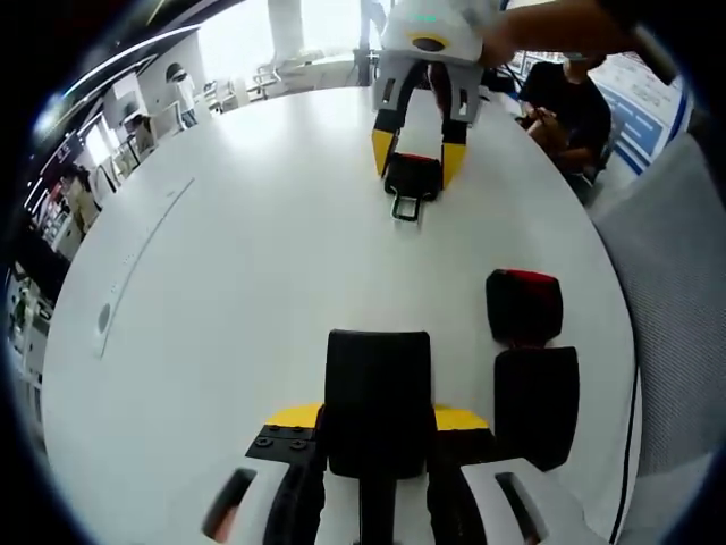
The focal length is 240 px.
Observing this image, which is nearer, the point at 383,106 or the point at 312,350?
the point at 312,350

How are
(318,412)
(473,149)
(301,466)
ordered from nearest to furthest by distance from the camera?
(301,466)
(318,412)
(473,149)

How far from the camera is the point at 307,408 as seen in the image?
0.316 ft

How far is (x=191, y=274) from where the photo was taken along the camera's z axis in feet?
0.546

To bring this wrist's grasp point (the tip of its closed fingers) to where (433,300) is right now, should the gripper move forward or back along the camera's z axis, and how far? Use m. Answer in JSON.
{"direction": "forward", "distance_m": 0.038}

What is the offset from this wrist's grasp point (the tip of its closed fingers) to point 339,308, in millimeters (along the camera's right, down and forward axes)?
(-25, -47, 36)

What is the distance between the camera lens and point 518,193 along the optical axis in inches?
8.50

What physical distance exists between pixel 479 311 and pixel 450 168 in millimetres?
137

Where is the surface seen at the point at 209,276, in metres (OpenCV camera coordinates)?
(-0.136, -0.012, 0.165)

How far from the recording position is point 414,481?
9.9cm

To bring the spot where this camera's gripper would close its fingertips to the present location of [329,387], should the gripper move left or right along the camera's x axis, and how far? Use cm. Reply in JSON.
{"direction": "left", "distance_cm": 2.3}

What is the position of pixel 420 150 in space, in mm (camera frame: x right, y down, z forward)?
(56, -170, 251)

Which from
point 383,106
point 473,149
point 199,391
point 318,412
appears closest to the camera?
point 318,412

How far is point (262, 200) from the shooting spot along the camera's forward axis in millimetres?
207

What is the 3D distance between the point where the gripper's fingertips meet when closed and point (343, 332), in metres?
0.043

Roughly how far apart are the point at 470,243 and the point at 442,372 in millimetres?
104

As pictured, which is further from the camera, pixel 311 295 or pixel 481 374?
pixel 311 295

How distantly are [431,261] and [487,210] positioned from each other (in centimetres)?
8.9

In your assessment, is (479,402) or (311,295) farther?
(311,295)

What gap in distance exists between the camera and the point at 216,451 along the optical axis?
102mm

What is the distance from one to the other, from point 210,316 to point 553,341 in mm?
253

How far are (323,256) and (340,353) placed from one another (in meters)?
0.085

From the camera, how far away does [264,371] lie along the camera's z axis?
0.130m

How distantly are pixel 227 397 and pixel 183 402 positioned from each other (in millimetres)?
43

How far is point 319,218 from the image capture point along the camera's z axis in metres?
0.191

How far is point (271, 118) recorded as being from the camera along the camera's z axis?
341 mm

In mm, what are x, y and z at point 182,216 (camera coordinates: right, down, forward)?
(-229, -89, 208)
